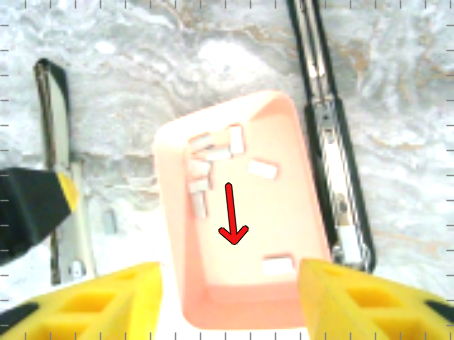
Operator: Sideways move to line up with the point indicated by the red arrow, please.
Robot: right: 6 millimeters
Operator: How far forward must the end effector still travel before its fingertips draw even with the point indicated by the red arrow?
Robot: about 141 millimeters
